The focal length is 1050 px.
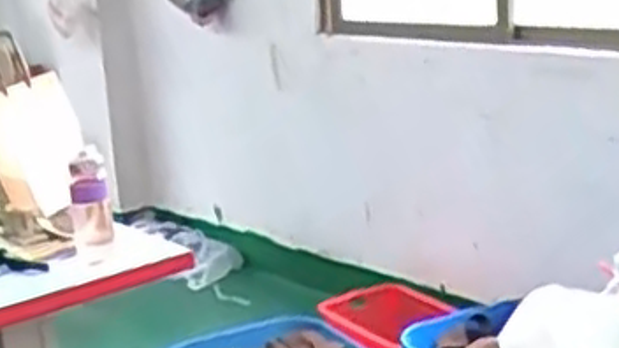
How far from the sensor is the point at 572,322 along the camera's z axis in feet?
3.738

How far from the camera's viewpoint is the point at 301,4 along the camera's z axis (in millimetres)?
2943

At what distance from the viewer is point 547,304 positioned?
1.147m

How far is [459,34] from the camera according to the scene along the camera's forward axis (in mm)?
2752

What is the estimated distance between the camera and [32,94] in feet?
6.360

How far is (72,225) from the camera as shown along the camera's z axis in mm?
2039

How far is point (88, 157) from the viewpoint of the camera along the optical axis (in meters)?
1.832

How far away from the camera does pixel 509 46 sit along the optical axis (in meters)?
2.735
